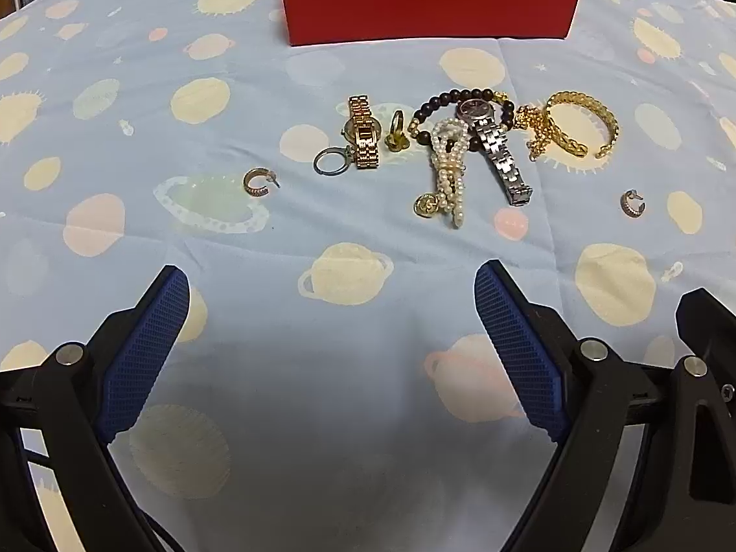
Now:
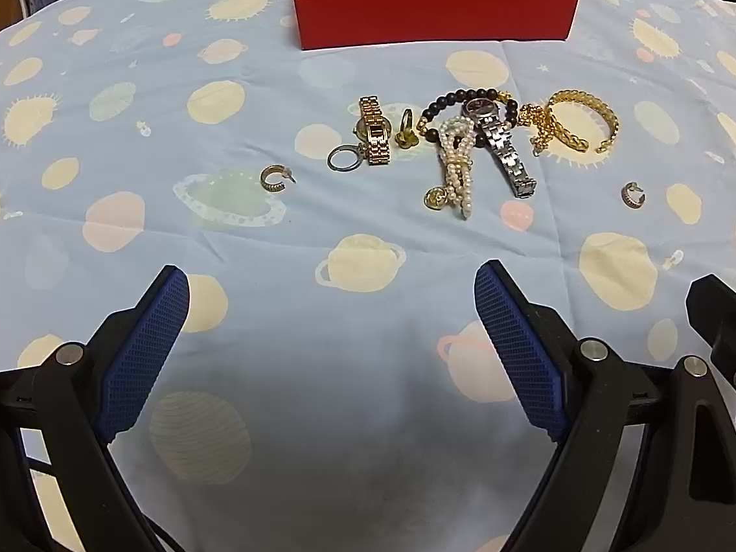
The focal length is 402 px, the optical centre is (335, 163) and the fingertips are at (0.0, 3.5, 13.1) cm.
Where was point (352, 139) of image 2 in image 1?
[339, 141]
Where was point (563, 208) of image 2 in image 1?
[560, 217]
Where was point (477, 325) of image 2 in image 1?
[469, 337]
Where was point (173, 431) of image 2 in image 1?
[151, 445]
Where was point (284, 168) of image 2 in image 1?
[268, 171]
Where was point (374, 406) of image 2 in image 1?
[361, 422]
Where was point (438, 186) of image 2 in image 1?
[428, 193]
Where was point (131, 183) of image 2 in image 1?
[112, 184]
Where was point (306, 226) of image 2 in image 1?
[290, 233]
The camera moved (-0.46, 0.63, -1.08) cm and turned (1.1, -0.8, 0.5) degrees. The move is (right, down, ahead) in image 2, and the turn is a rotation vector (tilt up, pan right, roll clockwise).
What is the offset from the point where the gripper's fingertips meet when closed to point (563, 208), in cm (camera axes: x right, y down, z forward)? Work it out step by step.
In image 1: (560, 217)
Lens distortion: too large to triangulate
Depth by eye ≈ 20.5 cm
Right of the camera ≈ 13.3 cm
Down from the camera ≈ 2.6 cm
Offset = (right, down, depth) - fingertips = (13.3, 2.6, 20.5) - (0.0, 3.5, 13.1) = (13.3, -0.9, 7.4) cm
Between the fingers? no
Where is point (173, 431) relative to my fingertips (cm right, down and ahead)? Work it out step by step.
In image 1: (151, 445)
Lens distortion: too large to triangulate
Depth by eye ≈ 14.3 cm
Right of the camera ≈ -7.4 cm
Down from the camera ≈ 12.2 cm
Offset = (right, down, depth) - fingertips = (-7.4, 12.2, 14.3) - (0.0, 3.5, 13.1) = (-7.4, 8.7, 1.2) cm
Between the fingers? no
